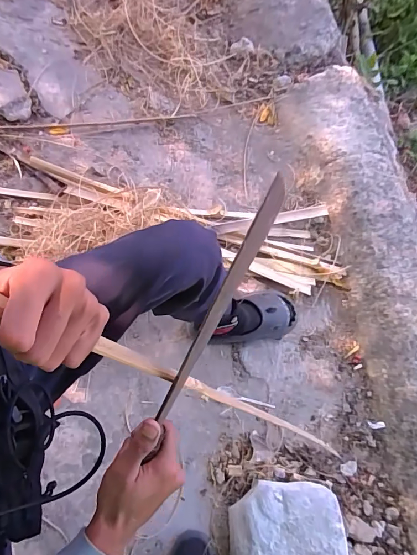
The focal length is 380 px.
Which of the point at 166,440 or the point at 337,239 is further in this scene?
the point at 337,239

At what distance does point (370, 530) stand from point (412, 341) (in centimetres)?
47.8

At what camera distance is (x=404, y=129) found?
7.401ft

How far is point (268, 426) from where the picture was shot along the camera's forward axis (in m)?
0.985

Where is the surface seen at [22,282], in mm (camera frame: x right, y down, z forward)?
(-113, 4, 213)

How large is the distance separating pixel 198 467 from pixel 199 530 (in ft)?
0.446

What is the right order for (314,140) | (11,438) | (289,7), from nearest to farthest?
(11,438) < (314,140) < (289,7)

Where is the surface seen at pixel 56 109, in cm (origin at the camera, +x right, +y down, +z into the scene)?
(-50.2, -52.8, 121.8)

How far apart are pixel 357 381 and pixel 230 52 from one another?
3.812ft

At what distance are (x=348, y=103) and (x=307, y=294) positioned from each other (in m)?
0.656

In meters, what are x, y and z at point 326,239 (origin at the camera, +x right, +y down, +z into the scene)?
(0.325, -0.096, 1.241)

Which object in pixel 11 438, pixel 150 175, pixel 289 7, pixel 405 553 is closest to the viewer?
pixel 11 438

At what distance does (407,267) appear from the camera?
1.180 m

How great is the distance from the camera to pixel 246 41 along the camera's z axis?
146.3 centimetres

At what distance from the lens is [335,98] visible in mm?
1391

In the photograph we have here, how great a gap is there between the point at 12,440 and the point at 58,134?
3.391 feet

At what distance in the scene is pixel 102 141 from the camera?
1212 millimetres

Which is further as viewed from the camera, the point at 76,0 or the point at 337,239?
the point at 76,0

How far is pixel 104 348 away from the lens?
299 mm

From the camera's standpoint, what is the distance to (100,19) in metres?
1.367

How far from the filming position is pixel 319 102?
1393mm

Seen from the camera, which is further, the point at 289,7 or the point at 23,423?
the point at 289,7

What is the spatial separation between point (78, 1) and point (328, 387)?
1521mm
